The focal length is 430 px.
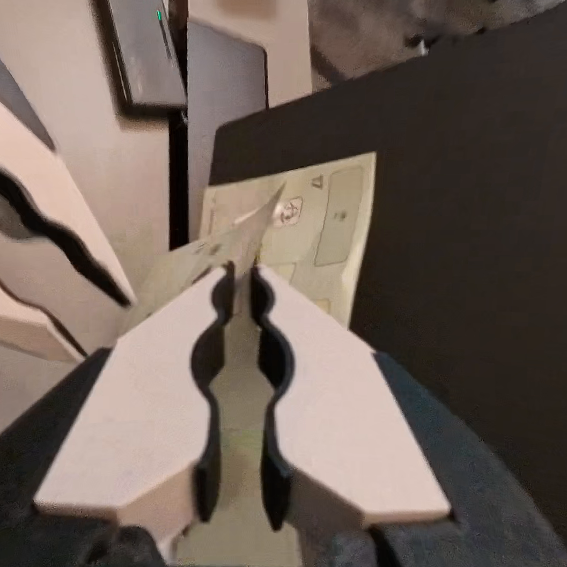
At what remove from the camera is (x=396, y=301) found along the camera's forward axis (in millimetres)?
172

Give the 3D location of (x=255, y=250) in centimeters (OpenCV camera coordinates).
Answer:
(-1.1, -1.1, 15.1)

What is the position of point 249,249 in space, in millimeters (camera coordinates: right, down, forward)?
(-13, -11, 152)

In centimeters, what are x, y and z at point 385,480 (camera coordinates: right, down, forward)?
(1.6, 3.1, 6.8)

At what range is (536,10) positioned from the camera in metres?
2.482

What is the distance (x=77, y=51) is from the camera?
378 millimetres

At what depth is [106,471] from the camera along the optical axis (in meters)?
0.065

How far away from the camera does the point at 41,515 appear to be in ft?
0.190

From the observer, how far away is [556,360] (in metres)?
0.141

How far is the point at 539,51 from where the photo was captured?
0.169 m

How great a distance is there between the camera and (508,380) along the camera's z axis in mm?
147

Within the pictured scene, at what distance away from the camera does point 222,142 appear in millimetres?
267
